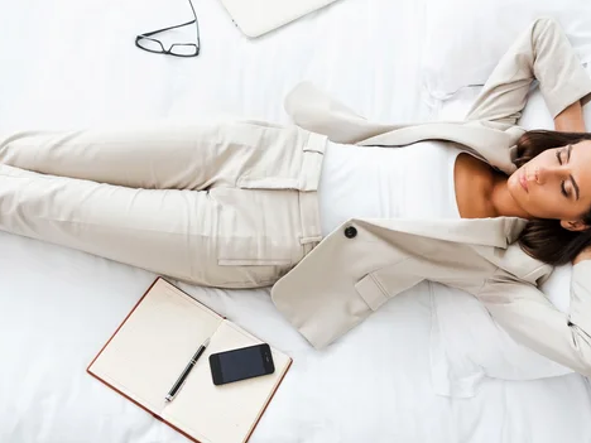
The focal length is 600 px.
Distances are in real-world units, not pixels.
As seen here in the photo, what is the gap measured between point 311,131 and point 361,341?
1.69ft

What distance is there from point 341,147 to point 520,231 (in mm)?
459

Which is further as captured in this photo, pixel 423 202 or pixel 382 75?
pixel 382 75

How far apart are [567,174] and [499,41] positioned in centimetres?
49

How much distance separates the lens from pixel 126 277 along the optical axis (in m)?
1.35

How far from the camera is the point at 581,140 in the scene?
4.18ft

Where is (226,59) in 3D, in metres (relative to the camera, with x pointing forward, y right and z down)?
(1.60, -0.18, -0.43)

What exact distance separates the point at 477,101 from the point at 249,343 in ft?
2.71

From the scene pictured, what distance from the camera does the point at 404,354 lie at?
1314mm

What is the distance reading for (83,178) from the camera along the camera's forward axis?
4.44ft

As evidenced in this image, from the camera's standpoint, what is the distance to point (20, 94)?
58.4 inches

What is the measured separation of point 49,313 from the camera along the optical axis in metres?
1.26

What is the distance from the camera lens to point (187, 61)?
62.5 inches

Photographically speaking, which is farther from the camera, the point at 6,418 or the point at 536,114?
the point at 536,114

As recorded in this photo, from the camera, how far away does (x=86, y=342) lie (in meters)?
1.25

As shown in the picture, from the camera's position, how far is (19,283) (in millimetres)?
1281

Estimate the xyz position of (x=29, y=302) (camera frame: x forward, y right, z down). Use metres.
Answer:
(1.27, -0.56, 0.17)

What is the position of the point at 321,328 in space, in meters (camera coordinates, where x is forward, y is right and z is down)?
(1.31, 0.06, 0.23)

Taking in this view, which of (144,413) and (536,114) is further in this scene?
(536,114)

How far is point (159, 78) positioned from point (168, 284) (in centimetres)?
56

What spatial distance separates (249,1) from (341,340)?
3.15ft
